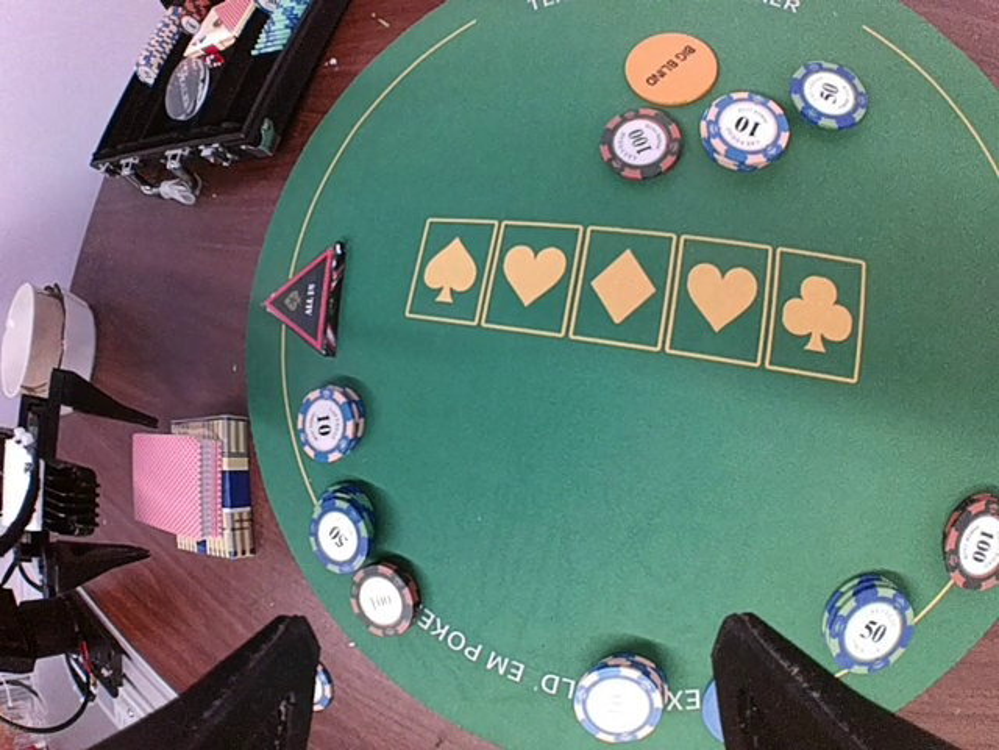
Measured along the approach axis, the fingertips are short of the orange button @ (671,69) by 219 mm.
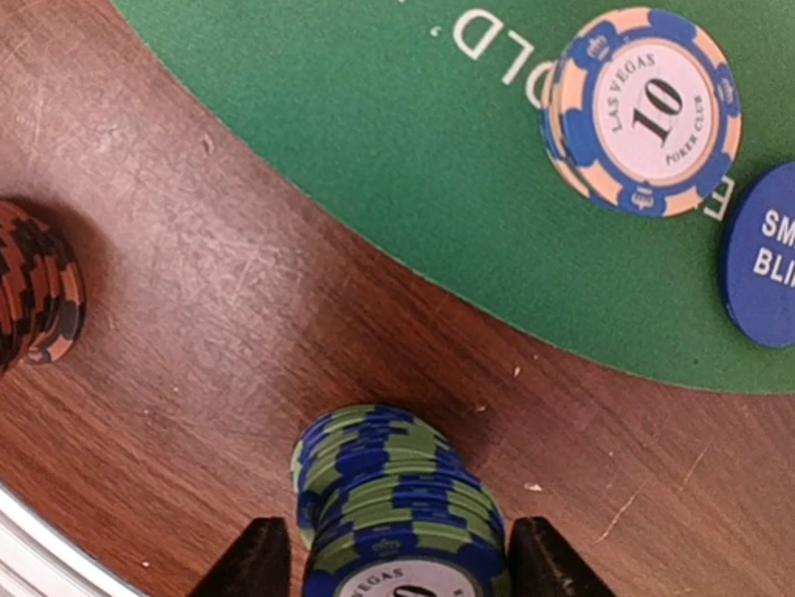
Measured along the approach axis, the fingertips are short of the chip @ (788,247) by 37 mm.
